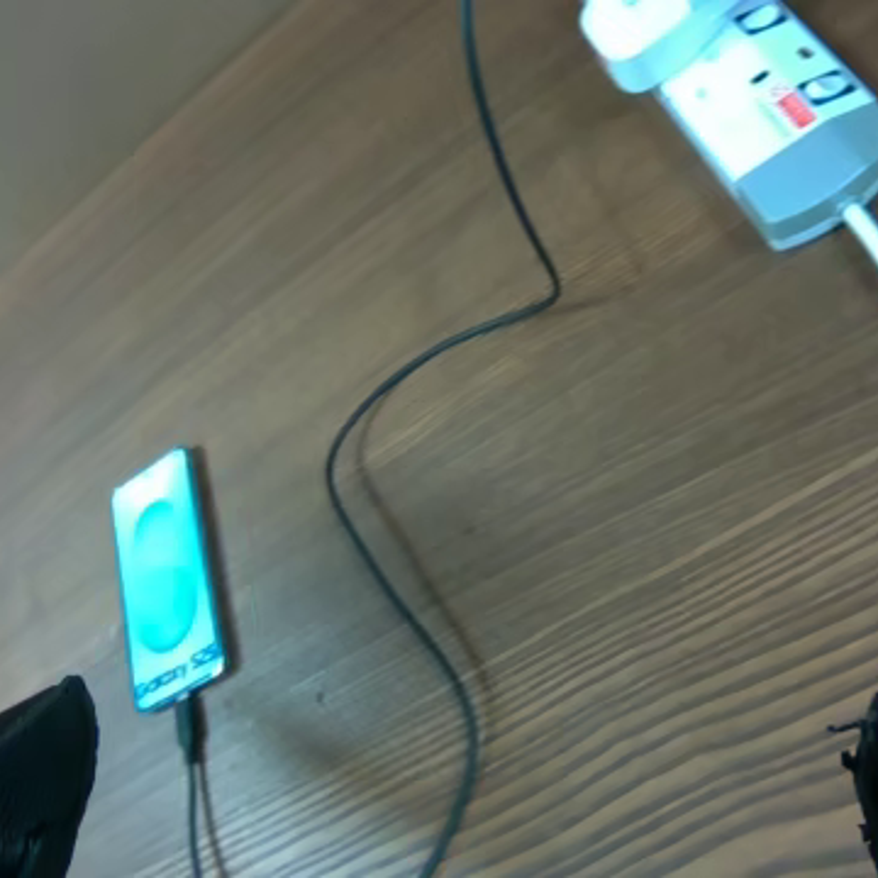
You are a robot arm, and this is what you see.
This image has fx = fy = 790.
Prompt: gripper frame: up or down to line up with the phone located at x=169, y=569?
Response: Down.

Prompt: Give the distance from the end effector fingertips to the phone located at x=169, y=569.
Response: 41.2 cm.

